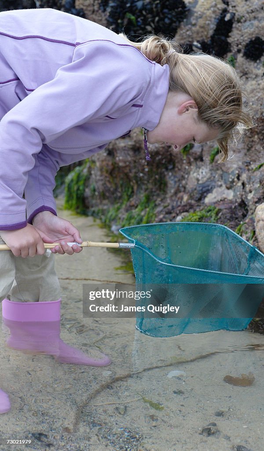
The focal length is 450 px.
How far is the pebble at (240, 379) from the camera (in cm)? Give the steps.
Edge pixels: (223, 380), (254, 379)
True span ≈ 15.6 cm
Span in pixels = √((254 − 223)² + (380 − 379)²) = 31 px
Depth = focal length × true span / span in pixels = 450 × 15.6 / 31 = 226.5 cm
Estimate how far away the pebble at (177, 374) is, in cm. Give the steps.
Edge pixels: (167, 375), (186, 374)
True span ≈ 9.6 cm
Span in pixels = √((186 − 167)² + (375 − 374)²) = 19 px
Depth = focal length × true span / span in pixels = 450 × 9.6 / 19 = 227.4 cm
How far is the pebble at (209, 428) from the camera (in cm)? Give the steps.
Edge pixels: (200, 434), (217, 427)
True span ≈ 7.8 cm
Span in pixels = √((217 − 200)² + (434 − 427)²) = 18 px
Depth = focal length × true span / span in pixels = 450 × 7.8 / 18 = 195.0 cm
